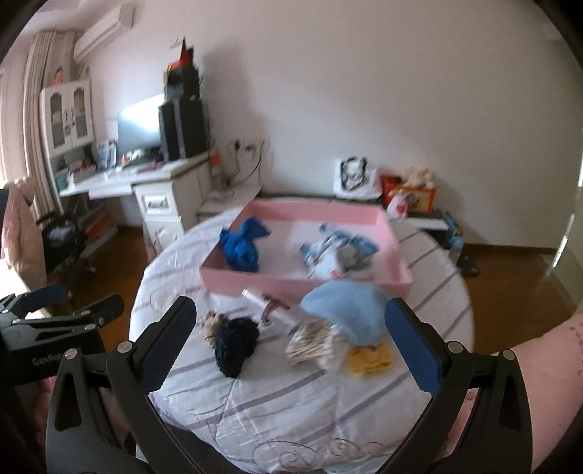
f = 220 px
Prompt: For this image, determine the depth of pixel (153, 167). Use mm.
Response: 1185mm.

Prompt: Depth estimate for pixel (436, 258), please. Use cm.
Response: 37.3cm.

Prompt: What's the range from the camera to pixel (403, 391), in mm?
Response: 178mm.

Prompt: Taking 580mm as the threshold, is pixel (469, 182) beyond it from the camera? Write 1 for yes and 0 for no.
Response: 1

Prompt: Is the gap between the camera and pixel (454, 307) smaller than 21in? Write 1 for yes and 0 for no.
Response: 1

